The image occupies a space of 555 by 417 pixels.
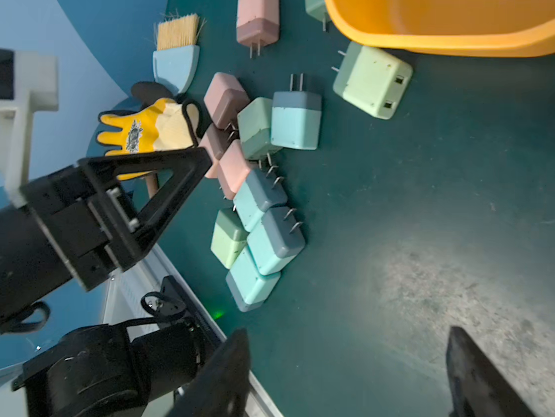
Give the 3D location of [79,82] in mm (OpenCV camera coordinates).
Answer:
(-283, -176, 535)

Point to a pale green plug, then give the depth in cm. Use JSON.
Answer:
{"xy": [371, 79], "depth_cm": 21.9}

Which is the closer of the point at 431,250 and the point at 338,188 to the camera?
the point at 431,250

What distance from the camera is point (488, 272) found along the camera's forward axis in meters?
0.191

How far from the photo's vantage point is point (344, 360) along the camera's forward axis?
28.1 cm

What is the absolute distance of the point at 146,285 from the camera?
56.6cm

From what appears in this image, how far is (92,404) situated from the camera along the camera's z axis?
35.0 centimetres

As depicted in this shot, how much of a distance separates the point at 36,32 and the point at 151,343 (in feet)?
1.321

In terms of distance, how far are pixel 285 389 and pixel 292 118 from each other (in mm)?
234

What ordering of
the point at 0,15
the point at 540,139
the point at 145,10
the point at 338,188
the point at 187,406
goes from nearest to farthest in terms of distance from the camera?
the point at 187,406 < the point at 540,139 < the point at 338,188 < the point at 0,15 < the point at 145,10

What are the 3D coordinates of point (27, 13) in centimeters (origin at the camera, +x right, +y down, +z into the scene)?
(-31.6, -23.6, 47.1)

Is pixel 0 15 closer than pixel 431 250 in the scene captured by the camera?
No

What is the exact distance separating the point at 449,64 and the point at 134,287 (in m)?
0.561

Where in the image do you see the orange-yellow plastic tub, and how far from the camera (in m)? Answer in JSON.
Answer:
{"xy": [483, 36], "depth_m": 0.126}

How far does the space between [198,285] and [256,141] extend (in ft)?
0.699

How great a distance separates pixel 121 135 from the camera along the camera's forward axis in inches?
20.06

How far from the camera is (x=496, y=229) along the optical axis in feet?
0.609

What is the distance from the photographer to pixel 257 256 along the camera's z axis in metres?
0.322

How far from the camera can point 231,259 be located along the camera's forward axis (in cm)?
35.9
